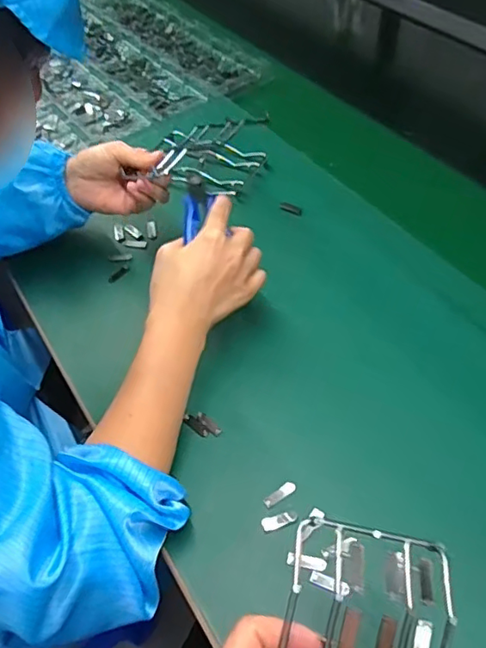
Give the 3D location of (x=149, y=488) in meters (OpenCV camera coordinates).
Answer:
(-0.065, 0.114, 0.378)

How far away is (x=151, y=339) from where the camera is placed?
17.43 inches

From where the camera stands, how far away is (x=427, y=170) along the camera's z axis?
72.6 centimetres

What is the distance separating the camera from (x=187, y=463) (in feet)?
1.502

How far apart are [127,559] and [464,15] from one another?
5.299 feet

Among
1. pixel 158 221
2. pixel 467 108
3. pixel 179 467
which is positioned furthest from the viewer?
pixel 467 108

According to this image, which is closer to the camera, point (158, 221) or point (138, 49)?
point (158, 221)

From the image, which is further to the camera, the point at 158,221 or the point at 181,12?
the point at 181,12

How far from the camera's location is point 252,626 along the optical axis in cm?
27.7

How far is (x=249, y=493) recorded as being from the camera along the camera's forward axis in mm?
438

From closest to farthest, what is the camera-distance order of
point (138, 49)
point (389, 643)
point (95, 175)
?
point (389, 643) → point (95, 175) → point (138, 49)

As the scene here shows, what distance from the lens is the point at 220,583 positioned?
1.301 ft

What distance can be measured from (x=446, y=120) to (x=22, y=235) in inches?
61.10

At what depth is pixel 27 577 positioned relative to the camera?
1.035ft

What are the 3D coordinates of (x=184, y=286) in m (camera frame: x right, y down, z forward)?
(-0.048, -0.031, 0.457)

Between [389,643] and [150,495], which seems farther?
[150,495]

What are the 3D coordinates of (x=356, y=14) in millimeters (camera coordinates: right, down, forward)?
(395, -1077, 1998)

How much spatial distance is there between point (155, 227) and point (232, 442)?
0.998 ft

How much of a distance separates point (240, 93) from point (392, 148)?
0.243m

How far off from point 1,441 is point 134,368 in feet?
0.384

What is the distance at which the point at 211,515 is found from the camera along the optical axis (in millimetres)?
429

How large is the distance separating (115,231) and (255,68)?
403 millimetres

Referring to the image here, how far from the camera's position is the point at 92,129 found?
80.0cm
